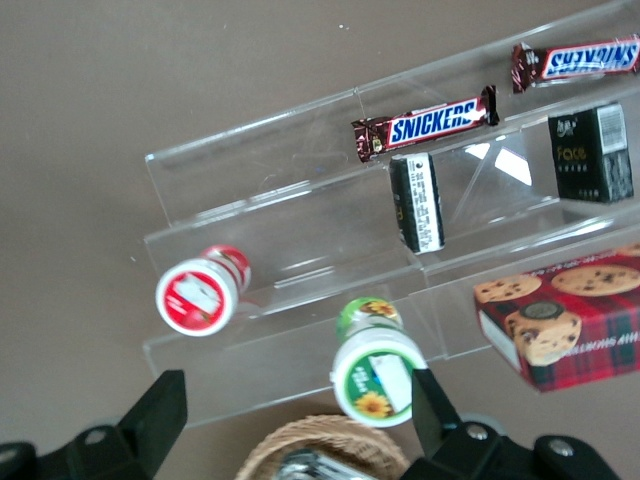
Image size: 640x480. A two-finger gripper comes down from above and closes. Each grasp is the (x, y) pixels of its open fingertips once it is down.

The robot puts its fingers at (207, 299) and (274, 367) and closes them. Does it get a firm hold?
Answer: No

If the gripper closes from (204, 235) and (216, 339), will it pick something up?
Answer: Yes

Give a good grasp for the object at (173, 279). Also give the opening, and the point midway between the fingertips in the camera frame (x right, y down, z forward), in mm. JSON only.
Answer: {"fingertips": [[171, 253], [241, 323]], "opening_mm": 79, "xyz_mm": [-94, 39, 307]}

